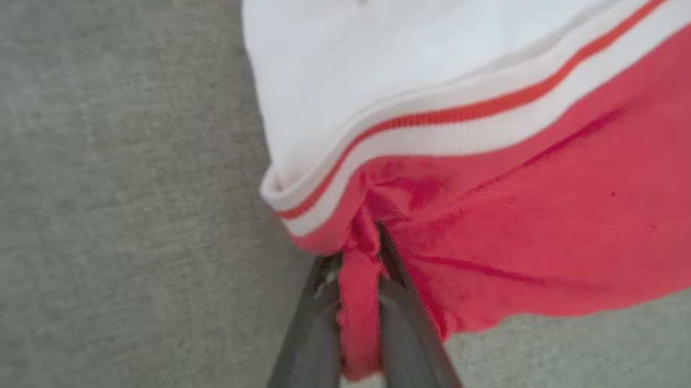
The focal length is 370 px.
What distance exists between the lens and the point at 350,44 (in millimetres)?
80

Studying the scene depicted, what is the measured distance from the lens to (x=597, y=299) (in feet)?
0.354

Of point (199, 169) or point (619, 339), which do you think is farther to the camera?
point (619, 339)

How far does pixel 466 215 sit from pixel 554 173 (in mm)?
28

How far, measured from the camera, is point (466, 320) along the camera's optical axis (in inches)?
3.88

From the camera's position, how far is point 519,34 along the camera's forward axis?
0.289 feet

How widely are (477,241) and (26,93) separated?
0.343 ft

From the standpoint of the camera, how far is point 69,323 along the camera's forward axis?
79 millimetres

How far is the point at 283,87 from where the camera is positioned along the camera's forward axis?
0.079 meters

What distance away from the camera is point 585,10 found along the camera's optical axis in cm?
9.0

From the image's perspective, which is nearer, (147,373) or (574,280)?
(147,373)

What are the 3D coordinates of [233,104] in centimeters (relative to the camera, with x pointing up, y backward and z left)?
(1.9, -8.0, 2.4)

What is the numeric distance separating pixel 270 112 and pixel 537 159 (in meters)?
0.069

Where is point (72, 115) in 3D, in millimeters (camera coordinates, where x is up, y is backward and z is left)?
(15, -74, 54)

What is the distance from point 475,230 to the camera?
0.095 m

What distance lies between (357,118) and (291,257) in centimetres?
3.5

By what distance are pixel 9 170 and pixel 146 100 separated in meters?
0.030

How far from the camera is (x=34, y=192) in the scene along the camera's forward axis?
0.075 metres

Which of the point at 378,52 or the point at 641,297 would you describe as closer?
the point at 378,52

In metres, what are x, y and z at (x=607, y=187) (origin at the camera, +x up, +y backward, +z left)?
(0.002, -0.102, -0.075)

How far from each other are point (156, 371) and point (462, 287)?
0.077m
